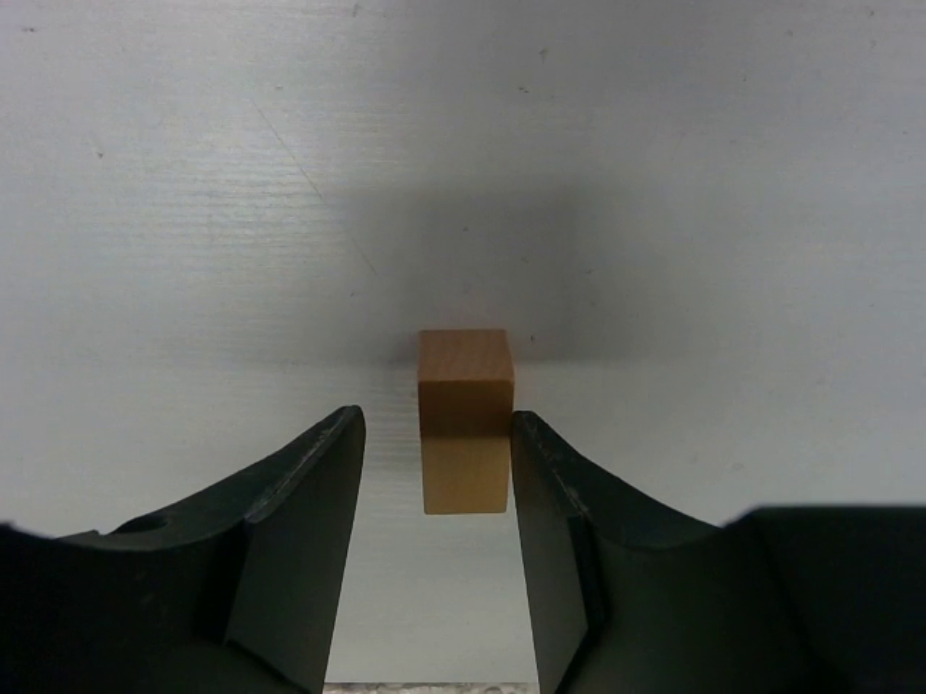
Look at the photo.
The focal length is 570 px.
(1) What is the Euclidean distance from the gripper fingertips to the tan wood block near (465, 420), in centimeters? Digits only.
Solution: 0.9
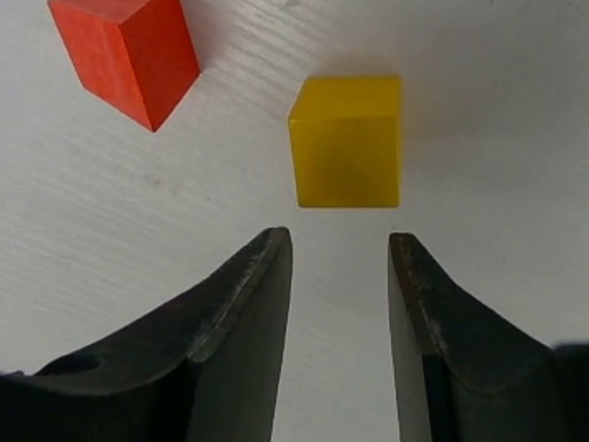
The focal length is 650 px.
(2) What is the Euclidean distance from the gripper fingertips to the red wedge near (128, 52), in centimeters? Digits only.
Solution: 6.1
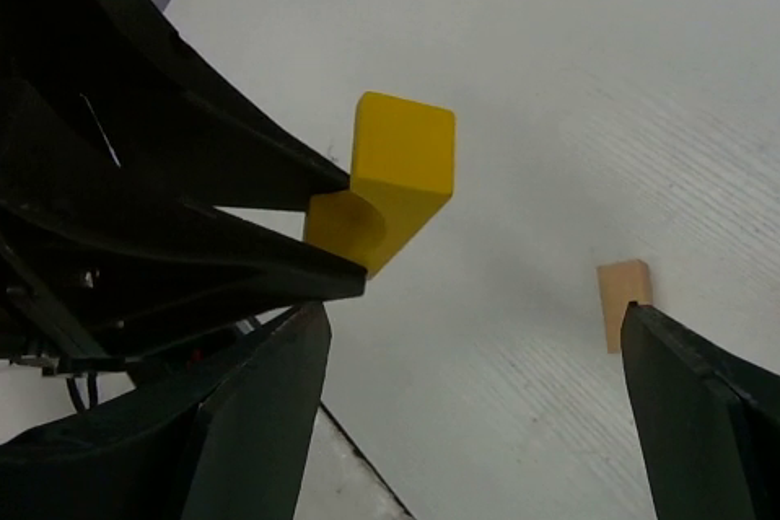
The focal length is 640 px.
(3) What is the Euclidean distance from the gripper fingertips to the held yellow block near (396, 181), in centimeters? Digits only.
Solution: 3.6
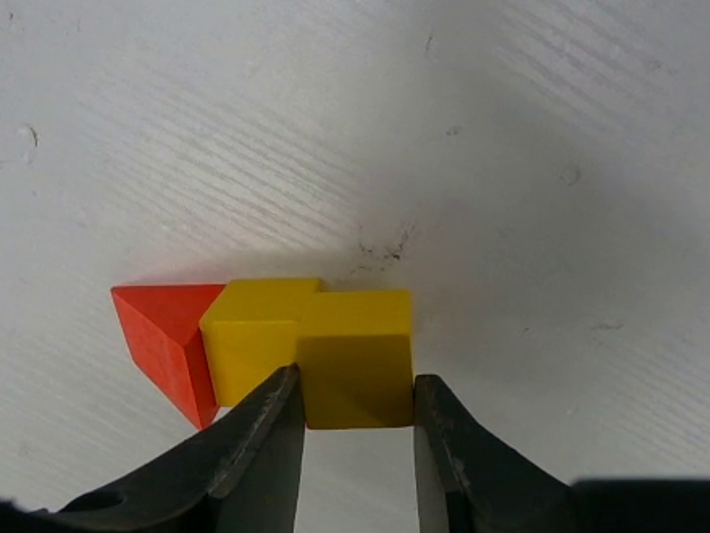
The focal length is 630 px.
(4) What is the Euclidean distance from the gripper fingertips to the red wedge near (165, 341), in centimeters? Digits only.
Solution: 4.9
